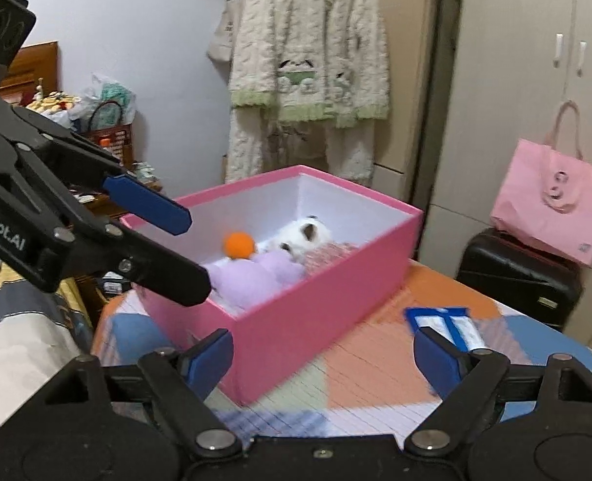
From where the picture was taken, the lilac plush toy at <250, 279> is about 37.1 cm away.
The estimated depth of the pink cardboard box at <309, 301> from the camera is 30.6 cm.
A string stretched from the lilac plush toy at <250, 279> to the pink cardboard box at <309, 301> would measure 8.8 cm.
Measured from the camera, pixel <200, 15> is 134.2 cm away.
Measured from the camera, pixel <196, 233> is 44.7 cm away.
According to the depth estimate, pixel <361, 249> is 34.1 cm from the camera.
